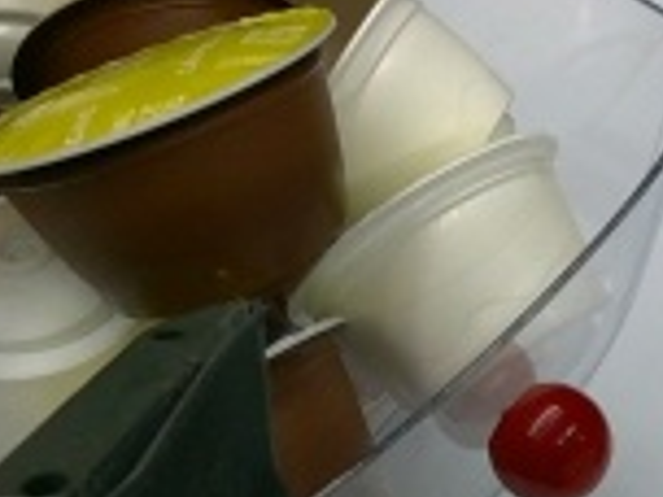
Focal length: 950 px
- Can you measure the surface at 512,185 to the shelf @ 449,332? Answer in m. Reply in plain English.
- I can't see the shelf here.
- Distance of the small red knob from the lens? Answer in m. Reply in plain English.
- Roughly 0.127 m from the viewpoint.
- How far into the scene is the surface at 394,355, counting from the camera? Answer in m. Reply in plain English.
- The surface at 394,355 sits about 0.140 m away.
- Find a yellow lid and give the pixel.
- 150,93
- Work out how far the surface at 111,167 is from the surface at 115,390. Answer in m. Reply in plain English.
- Approximately 0.047 m.
